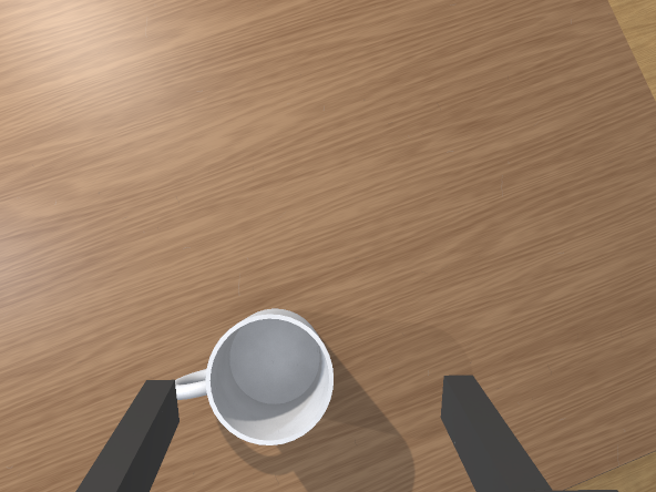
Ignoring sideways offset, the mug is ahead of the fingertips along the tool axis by 0.211 m.
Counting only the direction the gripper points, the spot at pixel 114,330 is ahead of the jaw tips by 0.225 m.
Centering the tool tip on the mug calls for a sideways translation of 0.034 m left.
